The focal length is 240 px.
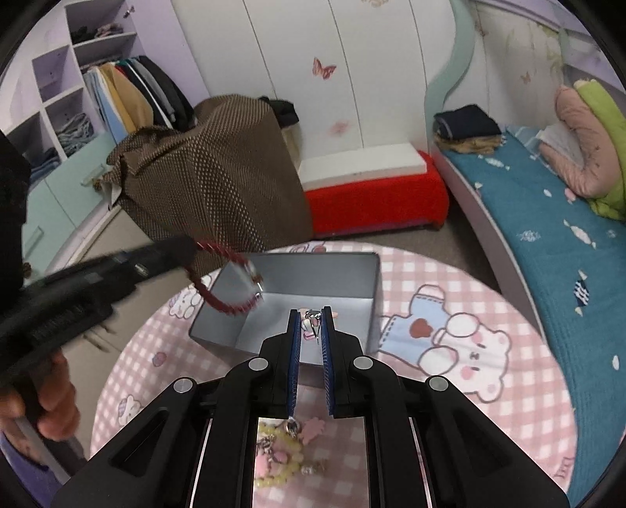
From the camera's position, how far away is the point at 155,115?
803mm

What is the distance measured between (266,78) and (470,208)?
114.7cm

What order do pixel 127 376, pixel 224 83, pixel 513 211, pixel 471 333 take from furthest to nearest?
pixel 224 83 → pixel 513 211 → pixel 127 376 → pixel 471 333

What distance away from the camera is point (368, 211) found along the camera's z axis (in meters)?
1.13

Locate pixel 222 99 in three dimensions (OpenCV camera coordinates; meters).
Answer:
(-0.385, -0.712, 0.852)

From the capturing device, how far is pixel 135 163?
634 mm

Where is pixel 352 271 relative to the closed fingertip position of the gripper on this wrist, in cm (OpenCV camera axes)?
(3.6, -2.7, 7.2)

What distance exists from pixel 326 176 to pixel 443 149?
609 millimetres

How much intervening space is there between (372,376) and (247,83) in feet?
4.57

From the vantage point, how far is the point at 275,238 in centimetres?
82.2

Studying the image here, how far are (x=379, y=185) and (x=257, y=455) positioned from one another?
1069 millimetres

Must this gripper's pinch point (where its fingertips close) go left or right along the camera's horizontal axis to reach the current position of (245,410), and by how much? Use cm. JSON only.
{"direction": "left", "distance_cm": 1.9}

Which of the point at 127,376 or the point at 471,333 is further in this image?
the point at 127,376

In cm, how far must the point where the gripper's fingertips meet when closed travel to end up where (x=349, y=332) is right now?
9.7

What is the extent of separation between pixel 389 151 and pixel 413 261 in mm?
1100

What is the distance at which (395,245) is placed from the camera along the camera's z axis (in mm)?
1195

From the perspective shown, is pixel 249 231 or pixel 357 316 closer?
pixel 357 316

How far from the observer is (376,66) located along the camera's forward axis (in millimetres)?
881

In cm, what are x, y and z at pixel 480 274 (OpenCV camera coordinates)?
(79.3, 6.6, 91.7)

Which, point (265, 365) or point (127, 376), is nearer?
point (265, 365)

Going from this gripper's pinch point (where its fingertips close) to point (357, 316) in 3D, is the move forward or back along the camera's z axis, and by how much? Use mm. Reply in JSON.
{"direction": "forward", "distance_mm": 92}

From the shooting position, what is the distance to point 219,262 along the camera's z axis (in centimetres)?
83.1

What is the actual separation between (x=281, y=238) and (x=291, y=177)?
0.30 meters

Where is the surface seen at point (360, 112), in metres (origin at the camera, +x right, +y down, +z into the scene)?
(0.271, -0.780, 1.090)

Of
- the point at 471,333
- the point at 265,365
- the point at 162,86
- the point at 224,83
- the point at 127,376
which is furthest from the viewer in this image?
the point at 224,83

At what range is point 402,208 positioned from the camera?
1.09 meters

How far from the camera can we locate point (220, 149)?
60.2 centimetres
